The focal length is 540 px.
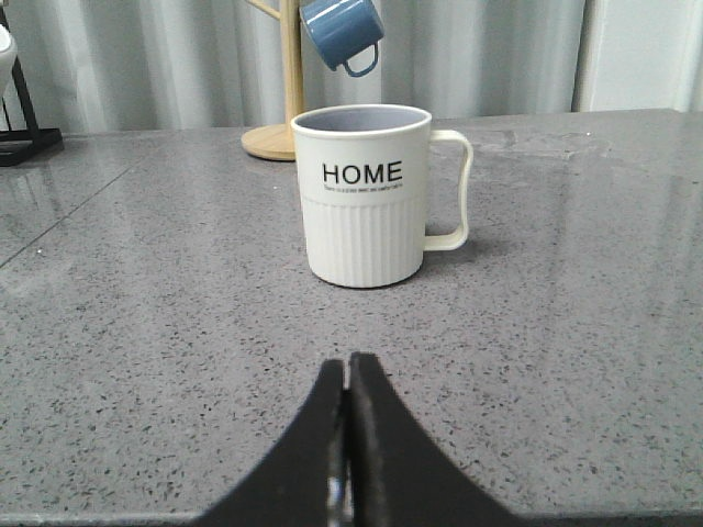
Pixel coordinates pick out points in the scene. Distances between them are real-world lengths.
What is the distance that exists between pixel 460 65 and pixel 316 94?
0.21 m

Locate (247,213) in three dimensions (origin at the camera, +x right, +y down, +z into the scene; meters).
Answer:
(-0.084, -0.031, 0.452)

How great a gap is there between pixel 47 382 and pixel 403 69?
0.64 metres

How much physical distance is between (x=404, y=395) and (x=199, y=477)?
0.09m

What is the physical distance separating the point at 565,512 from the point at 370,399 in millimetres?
133

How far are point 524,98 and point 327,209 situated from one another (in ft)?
1.87

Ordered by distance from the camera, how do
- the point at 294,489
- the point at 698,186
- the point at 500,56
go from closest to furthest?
the point at 294,489, the point at 698,186, the point at 500,56

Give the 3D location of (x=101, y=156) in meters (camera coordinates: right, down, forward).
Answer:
(-0.288, -0.110, 0.635)

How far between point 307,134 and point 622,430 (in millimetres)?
204

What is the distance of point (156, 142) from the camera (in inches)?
27.27

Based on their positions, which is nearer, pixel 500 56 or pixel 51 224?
pixel 51 224

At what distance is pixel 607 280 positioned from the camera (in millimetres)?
328

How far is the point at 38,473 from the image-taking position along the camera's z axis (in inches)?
8.23

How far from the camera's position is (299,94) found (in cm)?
61.8

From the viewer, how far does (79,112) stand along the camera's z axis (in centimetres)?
76.4

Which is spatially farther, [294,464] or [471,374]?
[471,374]

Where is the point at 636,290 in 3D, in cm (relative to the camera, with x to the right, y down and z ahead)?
(16.7, 2.3, 31.6)

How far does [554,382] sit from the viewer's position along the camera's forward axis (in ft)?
0.81

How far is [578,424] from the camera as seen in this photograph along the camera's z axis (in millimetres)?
222

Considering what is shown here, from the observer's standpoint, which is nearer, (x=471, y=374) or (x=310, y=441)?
(x=310, y=441)

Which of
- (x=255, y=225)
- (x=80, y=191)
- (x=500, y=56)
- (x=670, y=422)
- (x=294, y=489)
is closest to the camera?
(x=294, y=489)

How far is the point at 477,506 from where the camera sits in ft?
0.21

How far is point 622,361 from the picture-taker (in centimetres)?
25.8
